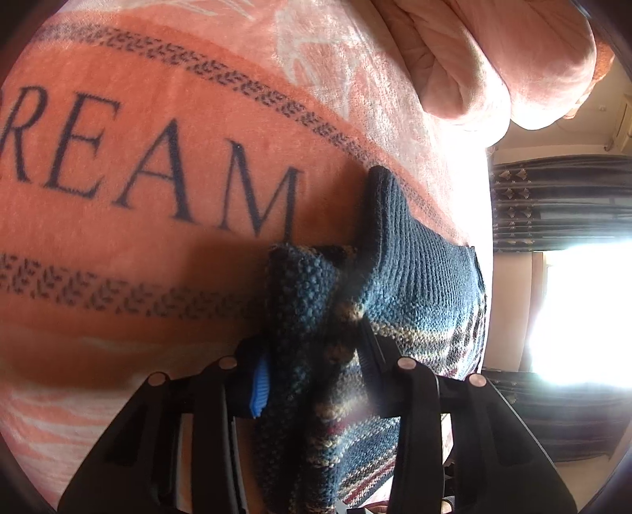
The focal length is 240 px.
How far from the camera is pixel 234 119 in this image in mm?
95

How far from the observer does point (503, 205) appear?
198.8 centimetres

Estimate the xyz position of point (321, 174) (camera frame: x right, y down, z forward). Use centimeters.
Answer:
(0.3, -4.8, 13.3)

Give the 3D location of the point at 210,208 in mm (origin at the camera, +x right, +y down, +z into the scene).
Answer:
(-43, -21, 90)

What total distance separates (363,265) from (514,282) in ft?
8.852

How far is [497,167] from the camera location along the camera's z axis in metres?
1.982

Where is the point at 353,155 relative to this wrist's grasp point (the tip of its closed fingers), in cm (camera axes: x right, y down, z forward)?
(2.5, -10.6, 2.3)

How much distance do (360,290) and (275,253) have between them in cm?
4.9

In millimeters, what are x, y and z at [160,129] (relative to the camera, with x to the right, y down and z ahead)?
(-63, -52, 72)

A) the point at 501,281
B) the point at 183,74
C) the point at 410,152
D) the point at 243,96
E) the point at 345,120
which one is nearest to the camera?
the point at 183,74

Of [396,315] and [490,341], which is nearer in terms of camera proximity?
[396,315]

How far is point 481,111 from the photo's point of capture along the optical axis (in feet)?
0.779

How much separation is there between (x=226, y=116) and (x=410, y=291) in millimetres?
162

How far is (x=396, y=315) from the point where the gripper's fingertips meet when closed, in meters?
0.059

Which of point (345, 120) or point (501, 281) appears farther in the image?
point (501, 281)

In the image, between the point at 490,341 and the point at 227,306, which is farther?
the point at 490,341

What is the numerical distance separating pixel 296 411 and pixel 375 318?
7.0cm

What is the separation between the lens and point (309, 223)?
0.126m

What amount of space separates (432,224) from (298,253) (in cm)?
21.0

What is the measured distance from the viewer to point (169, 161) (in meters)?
0.076

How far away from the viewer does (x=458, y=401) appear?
2.45 inches

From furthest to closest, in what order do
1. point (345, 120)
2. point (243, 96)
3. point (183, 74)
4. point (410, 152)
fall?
point (410, 152) → point (345, 120) → point (243, 96) → point (183, 74)

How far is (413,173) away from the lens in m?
0.220

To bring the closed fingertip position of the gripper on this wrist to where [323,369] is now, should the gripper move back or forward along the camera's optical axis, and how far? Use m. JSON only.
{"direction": "back", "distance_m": 0.022}

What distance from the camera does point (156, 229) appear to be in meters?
0.075

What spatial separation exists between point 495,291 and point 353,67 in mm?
2706

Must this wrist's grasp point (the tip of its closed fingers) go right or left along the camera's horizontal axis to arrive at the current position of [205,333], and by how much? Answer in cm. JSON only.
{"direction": "left", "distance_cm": 4.5}
